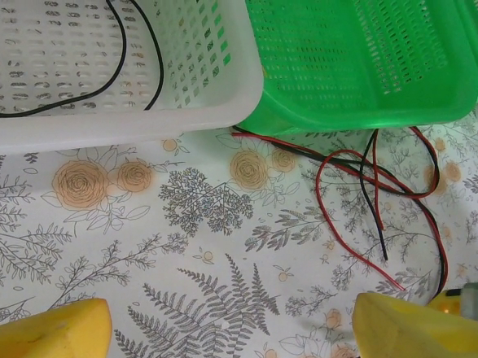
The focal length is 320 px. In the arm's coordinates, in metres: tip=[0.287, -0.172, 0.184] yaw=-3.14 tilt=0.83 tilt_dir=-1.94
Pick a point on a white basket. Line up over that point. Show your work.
White basket: at (33, 53)
Going straight down, the gripper lands at: (149, 302)
Offset right in the image ≈ -0.106 m
Offset up in the image ≈ 0.191 m
Image right, in the arm's axes = (cos(yaw), sin(yaw)) = (cos(-3.14), sin(-3.14)) = (-1.000, -0.002)
Image up, in the arm's axes = (-sin(yaw), cos(yaw)) = (0.002, -1.000)
Move = offset right × image right + offset up × image up = -0.106 × (-1.000, -0.002) + 0.191 × (0.002, -1.000) = (0.106, -0.191) m
Goal = tip + move = (0.287, -0.172) + (0.106, -0.191) = (0.393, -0.363) m
Length of the move = √(0.106² + (-0.191)²) = 0.218 m
Lined up already (within 0.02 m)? 0.218 ≥ 0.02, so no
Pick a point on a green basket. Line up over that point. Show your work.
Green basket: at (350, 64)
Going straight down, the gripper lands at: (149, 302)
Offset right in the image ≈ 0.222 m
Offset up in the image ≈ 0.274 m
Image right, in the arm's axes = (cos(yaw), sin(yaw)) = (cos(-3.14), sin(-3.14)) = (-1.000, -0.002)
Image up, in the arm's axes = (-sin(yaw), cos(yaw)) = (0.002, -1.000)
Move = offset right × image right + offset up × image up = 0.222 × (-1.000, -0.002) + 0.274 × (0.002, -1.000) = (-0.221, -0.274) m
Goal = tip + move = (0.287, -0.172) + (-0.221, -0.274) = (0.066, -0.446) m
Length of the move = √((-0.221)² + (-0.274)²) = 0.352 m
Lined up already (within 0.02 m)? 0.352 ≥ 0.02, so no
